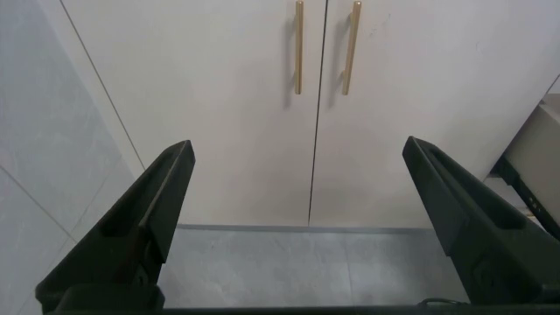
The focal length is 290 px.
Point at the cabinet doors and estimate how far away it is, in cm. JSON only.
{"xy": [395, 131], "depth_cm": 51.9}
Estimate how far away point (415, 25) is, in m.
0.390
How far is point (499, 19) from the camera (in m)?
0.384
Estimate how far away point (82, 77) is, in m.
0.473
